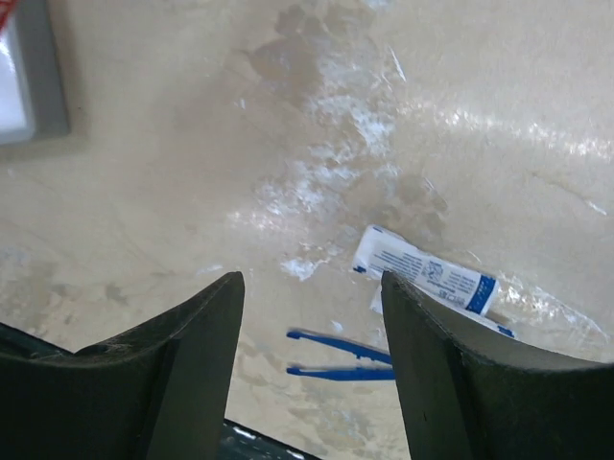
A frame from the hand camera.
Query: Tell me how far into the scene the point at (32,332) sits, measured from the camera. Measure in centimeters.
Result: 33.7 cm
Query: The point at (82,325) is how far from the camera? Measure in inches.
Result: 12.6 in
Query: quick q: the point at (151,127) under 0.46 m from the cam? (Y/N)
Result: Y
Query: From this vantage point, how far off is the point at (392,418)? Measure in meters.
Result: 0.260 m
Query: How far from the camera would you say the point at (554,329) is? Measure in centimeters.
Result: 22.2 cm
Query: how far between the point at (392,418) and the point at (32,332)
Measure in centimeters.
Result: 32.2 cm
